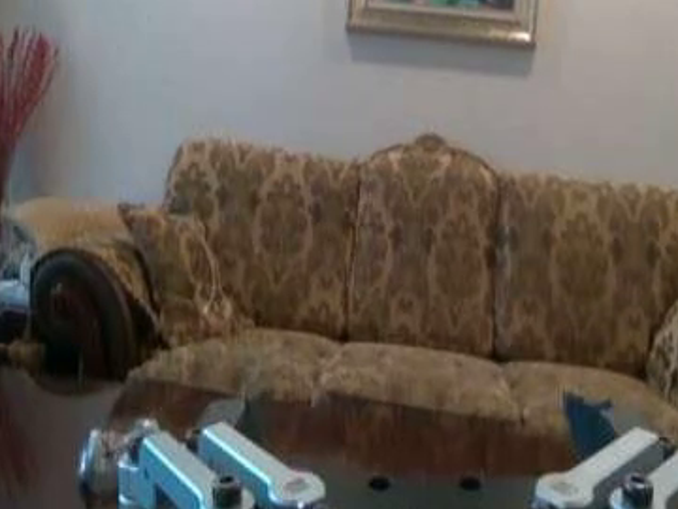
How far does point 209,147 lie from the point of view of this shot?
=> 237.7 cm
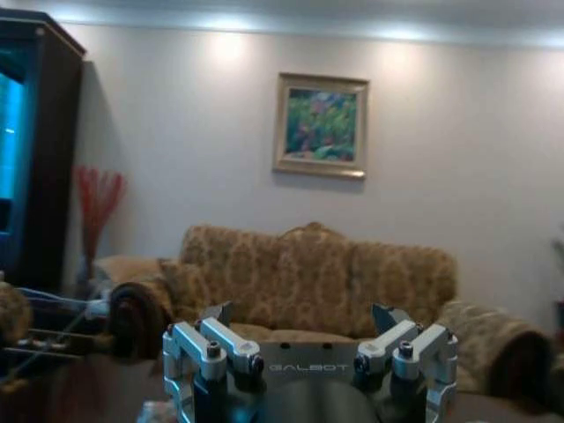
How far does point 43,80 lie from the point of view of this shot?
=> 219.4 cm
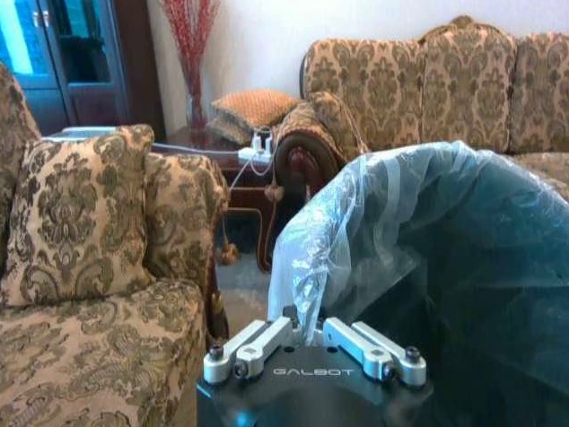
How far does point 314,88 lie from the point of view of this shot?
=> 180.7 cm
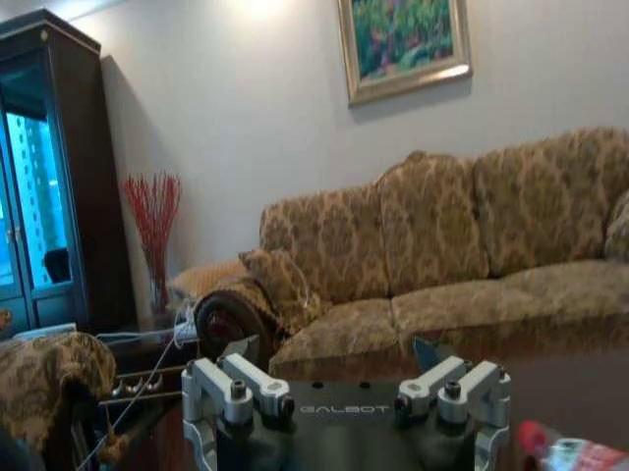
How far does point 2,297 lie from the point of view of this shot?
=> 210.9 cm
